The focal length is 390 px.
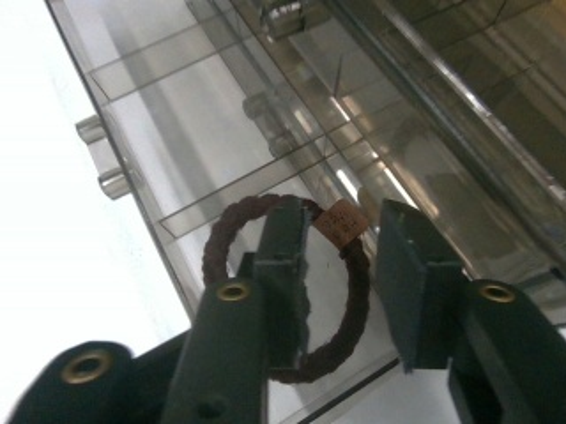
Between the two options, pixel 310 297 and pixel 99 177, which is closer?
pixel 99 177

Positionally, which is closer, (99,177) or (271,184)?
(99,177)

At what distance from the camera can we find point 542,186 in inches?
2.81

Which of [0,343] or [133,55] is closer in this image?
[0,343]

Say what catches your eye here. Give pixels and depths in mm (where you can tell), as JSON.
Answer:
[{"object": "tan tag", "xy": [336, 219], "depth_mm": 116}, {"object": "dark braided band", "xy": [221, 234]}]

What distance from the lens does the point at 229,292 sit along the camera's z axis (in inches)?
2.86

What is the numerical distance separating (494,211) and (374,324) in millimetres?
96

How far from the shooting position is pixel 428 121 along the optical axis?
0.084m

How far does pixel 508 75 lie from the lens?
0.211 meters

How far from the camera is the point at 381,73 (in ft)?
0.318

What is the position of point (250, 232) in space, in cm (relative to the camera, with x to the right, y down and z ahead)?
(-1.5, 0.9, 17.8)

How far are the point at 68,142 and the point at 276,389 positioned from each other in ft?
0.517

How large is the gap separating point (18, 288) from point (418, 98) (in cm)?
17.9

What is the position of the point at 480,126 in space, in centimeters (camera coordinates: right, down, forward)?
(4.1, -1.8, 7.8)

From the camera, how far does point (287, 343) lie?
0.252ft

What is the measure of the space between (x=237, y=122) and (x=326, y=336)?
11.5cm

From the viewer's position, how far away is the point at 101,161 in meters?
0.140

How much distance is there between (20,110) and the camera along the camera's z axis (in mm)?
208
